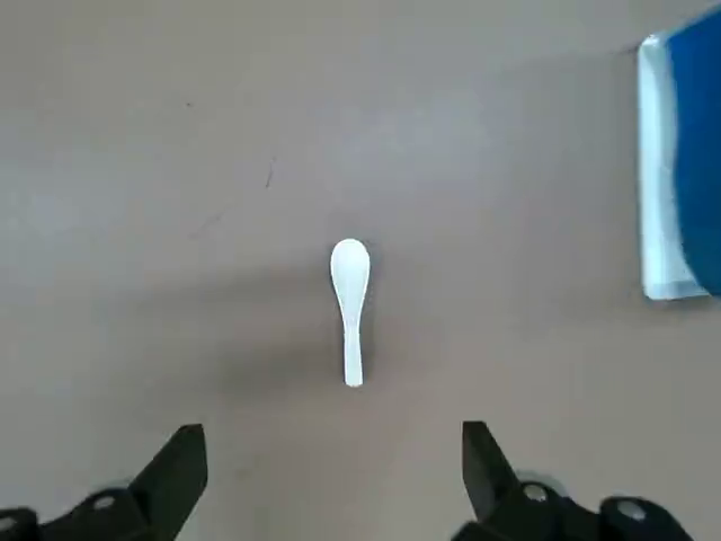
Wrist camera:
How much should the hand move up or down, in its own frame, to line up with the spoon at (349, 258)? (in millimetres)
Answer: up by 39 mm
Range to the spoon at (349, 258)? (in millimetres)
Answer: 398 mm
